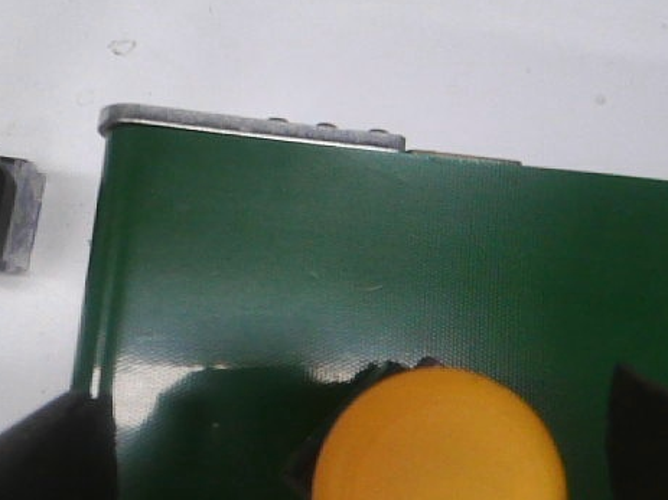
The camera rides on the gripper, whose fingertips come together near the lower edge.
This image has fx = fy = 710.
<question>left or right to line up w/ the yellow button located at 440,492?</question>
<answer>Right</answer>
